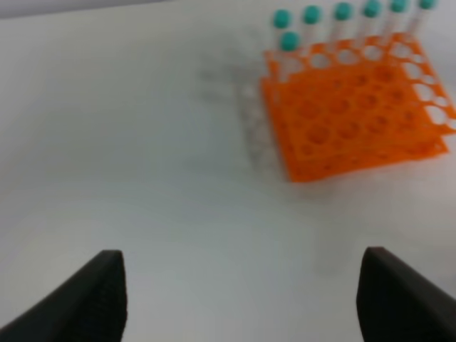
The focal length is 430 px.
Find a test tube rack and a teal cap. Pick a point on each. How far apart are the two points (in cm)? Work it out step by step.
Test tube rack: at (374, 108), depth ≈ 51.2 cm
Teal cap: at (290, 38), depth ≈ 47.1 cm
Offset in the image plane ≈ 12.6 cm
Depth offset = 51.2 - 47.1 = 4.1 cm
Distance = sqrt(offset in the image plane^2 + depth offset^2) = sqrt(12.6^2 + 4.1^2) = 13.3 cm
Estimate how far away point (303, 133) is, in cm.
48.4
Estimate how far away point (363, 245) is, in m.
0.476
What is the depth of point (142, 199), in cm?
49.6
